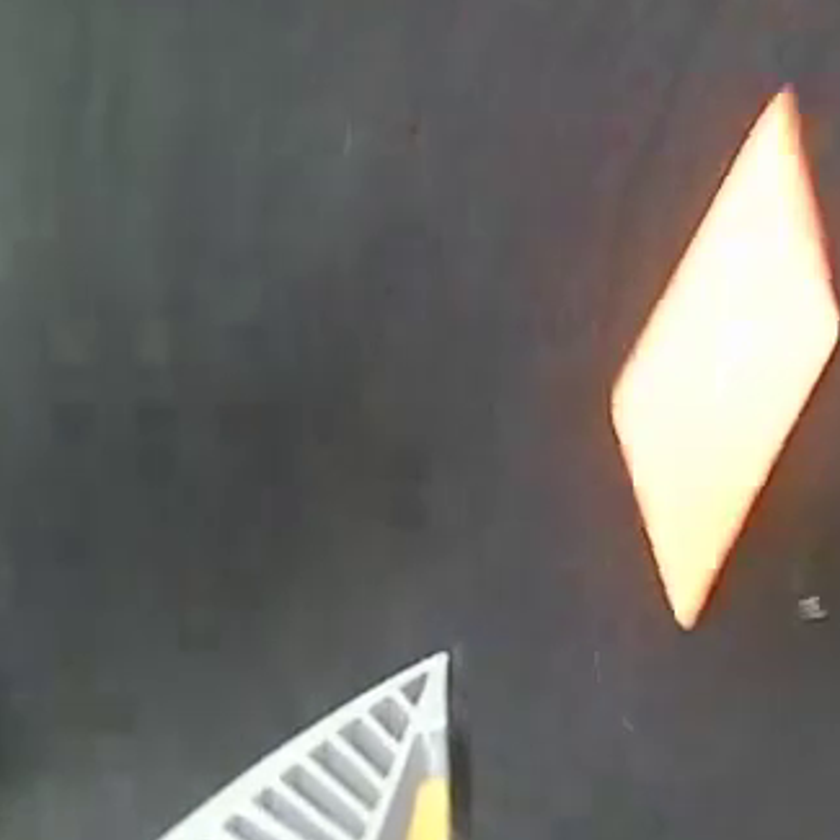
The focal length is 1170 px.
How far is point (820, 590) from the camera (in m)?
0.184
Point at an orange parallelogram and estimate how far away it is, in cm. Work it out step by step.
Position in the image: (730, 388)
Endpoints: (648, 313), (810, 396)
Span in the image = sqrt((810 - 648)^2 + (396 - 313)^2) = 182 px
True span ≈ 2.7 cm
Depth = focal length * true span / span in the image = 1170 * 2.7 / 182 = 17.4 cm
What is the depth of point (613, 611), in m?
0.185
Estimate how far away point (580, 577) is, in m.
0.185
